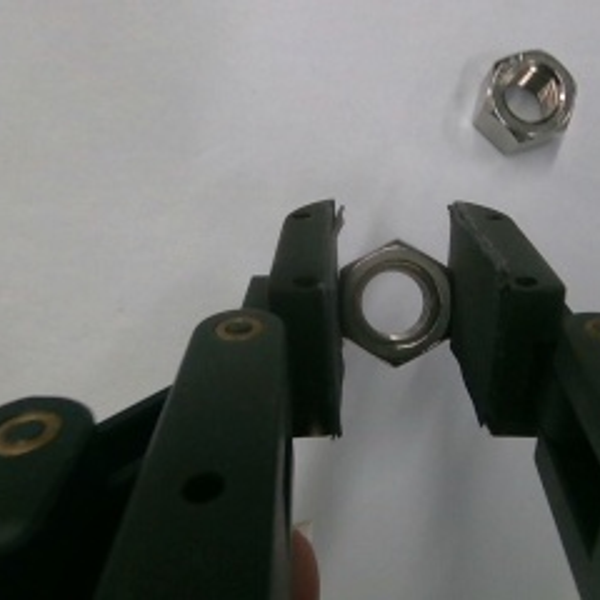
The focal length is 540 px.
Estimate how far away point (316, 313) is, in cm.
8.5
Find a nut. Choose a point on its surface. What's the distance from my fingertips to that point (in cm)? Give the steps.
Where the fingertips would meet: pixel (386, 276), depth ≈ 10.8 cm
Nut: pixel (528, 83), depth ≈ 13.4 cm
Forward = object depth - fingertip depth = 13.4 - 10.8 = 2.6 cm
Right of the fingertips ≈ 3.6 cm
Down from the fingertips ≈ -4.9 cm
Total distance = √(forward² + right² + down²) = √(2.6² + 3.6² + (-4.9)²) = 6.6 cm
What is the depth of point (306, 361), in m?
0.09
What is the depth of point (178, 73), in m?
0.14
